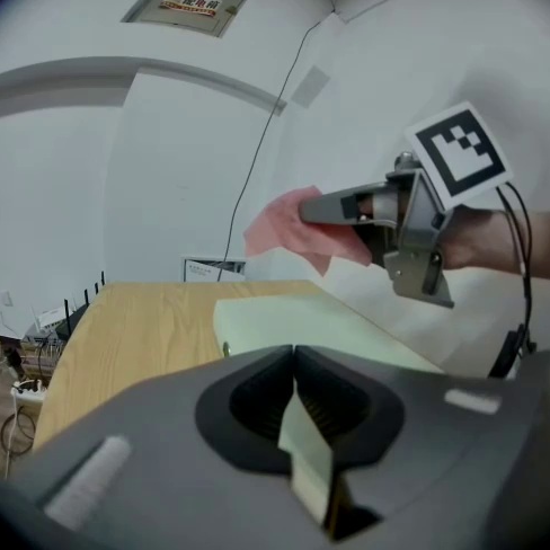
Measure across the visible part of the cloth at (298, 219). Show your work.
Real size ≈ 9.1 cm
Edge pixels: (291, 191), (309, 262)
Size in pixels = √((309 − 291)² + (262 − 191)²) = 73 px
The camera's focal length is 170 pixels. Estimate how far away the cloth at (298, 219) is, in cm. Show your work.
Depth = focal length × real size / size in pixels = 170 × 9.1 / 73 = 21.2 cm
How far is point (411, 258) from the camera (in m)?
0.126
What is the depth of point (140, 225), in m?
0.534
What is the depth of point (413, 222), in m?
0.105
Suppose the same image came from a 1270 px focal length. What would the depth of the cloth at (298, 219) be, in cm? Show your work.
Depth = focal length × real size / size in pixels = 1270 × 9.1 / 73 = 158.3 cm
